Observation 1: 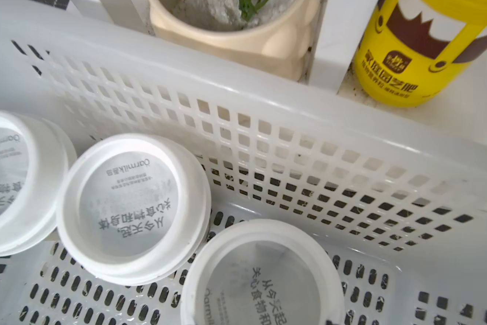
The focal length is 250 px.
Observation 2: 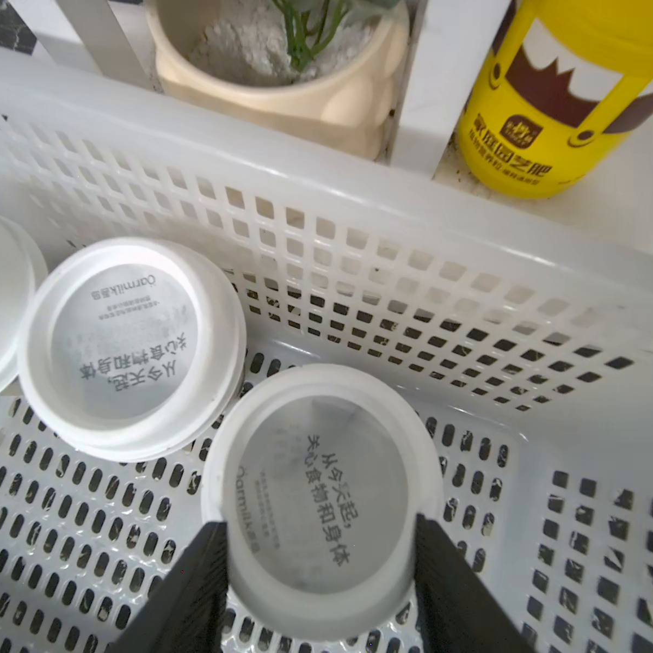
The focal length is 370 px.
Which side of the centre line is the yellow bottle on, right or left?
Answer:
Right.
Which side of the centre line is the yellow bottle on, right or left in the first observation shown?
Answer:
Right.
